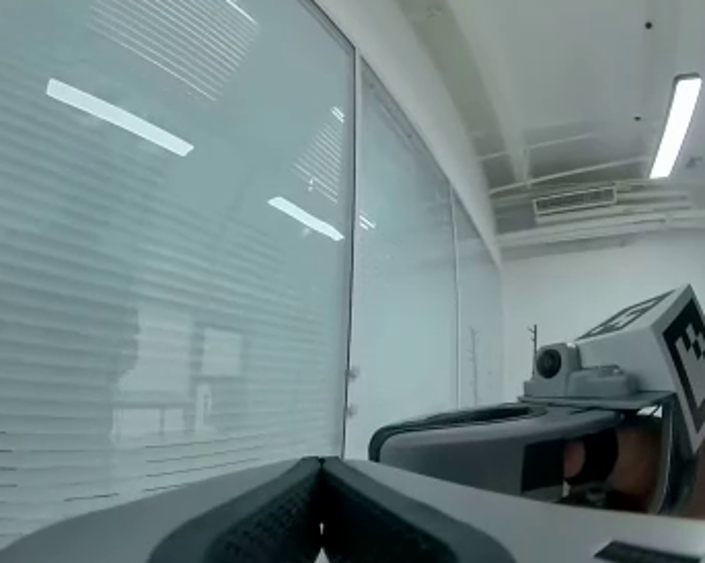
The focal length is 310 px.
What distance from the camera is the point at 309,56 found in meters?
0.819

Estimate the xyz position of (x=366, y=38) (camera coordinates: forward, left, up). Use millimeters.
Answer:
(1174, -83, 1057)

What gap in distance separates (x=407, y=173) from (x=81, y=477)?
1385mm

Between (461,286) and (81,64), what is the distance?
1811mm

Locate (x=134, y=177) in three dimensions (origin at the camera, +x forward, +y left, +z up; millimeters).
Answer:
(400, 329, 167)

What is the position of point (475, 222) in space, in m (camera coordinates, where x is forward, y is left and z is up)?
(2.452, -1.000, 0.479)

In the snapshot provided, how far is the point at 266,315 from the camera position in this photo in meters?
0.592

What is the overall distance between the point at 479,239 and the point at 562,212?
5.134 feet

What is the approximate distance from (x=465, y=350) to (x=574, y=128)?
8.488 feet

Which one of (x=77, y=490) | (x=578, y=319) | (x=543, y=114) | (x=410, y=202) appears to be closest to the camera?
(x=77, y=490)

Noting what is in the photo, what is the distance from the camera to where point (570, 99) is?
231.3 cm

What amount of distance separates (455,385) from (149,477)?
4.742ft

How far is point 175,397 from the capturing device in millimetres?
419

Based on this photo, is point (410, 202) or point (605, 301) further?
point (605, 301)

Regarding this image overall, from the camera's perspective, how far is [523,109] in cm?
250.4

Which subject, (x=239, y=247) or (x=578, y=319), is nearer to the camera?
(x=239, y=247)

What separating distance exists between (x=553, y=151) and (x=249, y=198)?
3534 millimetres

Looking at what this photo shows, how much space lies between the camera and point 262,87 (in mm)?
644

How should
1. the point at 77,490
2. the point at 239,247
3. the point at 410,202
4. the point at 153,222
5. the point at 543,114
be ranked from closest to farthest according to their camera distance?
the point at 77,490, the point at 153,222, the point at 239,247, the point at 410,202, the point at 543,114

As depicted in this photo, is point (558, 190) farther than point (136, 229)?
Yes

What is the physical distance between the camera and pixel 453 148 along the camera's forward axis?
2131mm

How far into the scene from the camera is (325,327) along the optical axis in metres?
0.729

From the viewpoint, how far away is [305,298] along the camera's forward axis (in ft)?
2.252
